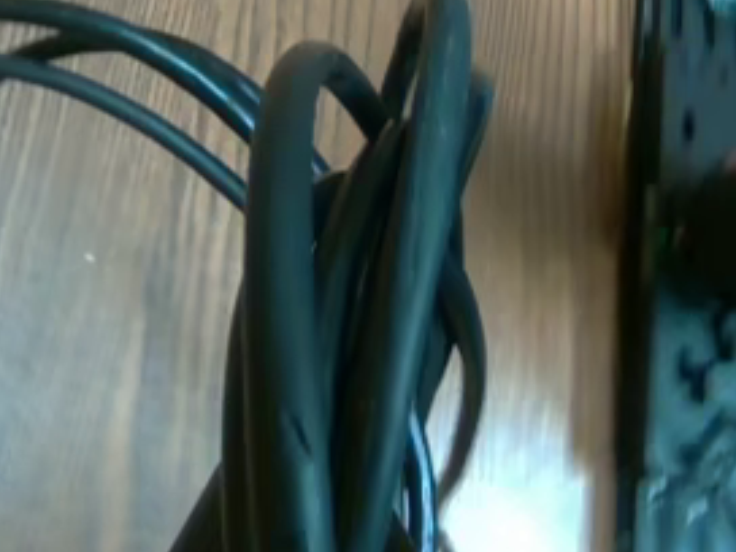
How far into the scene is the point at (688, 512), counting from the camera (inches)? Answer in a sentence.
The distance from the camera to the point at (688, 512) is 14.4 in.
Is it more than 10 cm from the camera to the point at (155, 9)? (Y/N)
Y
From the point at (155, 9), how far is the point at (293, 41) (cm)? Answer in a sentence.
The distance of the point at (155, 9) from the point at (293, 41) is about 5.9 cm.
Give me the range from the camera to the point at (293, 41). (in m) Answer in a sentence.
In this image, the depth of the point at (293, 41) is roughly 0.362 m.
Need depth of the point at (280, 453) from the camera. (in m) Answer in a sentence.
From where the picture was taken, the point at (280, 453) is about 0.070 m away.
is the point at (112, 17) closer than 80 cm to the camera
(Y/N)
Y
